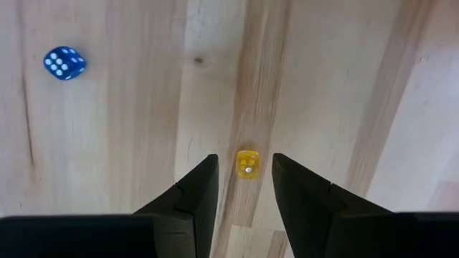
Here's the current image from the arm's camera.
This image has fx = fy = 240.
The tiny yellow die at column 247, row 163 lies, in relation to the tiny blue die at column 65, row 61, on the right side of it in the image.
The tiny blue die at column 65, row 61 is the target; the vertical direction the tiny yellow die at column 247, row 163 needs to travel in the image is up.
